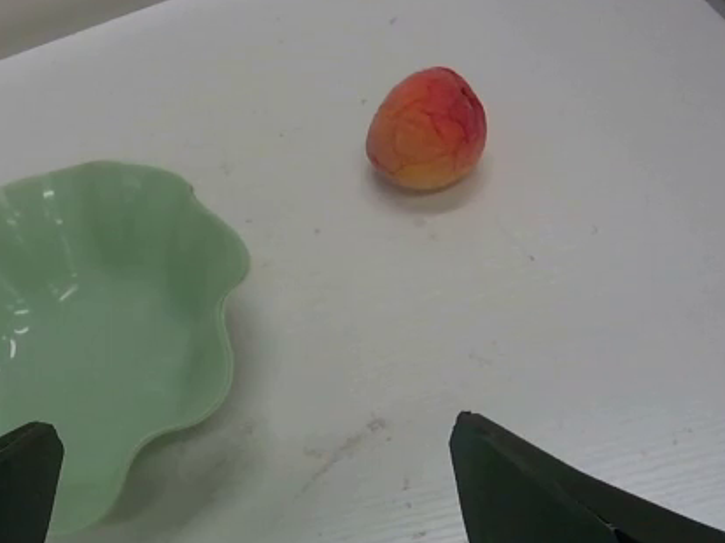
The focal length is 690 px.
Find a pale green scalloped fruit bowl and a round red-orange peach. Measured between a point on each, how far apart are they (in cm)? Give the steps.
Pale green scalloped fruit bowl: pixel (65, 303), depth: about 41.9 cm
Round red-orange peach: pixel (426, 137), depth: about 37.3 cm
Difference in the image plane: about 22.7 cm
Depth difference = 41.9 - 37.3 = 4.6 cm
Distance = sqrt(difference in the image plane^2 + depth difference^2) = sqrt(22.7^2 + 4.6^2) = 23.2 cm
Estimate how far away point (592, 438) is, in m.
0.312
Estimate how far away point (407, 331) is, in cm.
36.5
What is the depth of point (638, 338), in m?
0.332
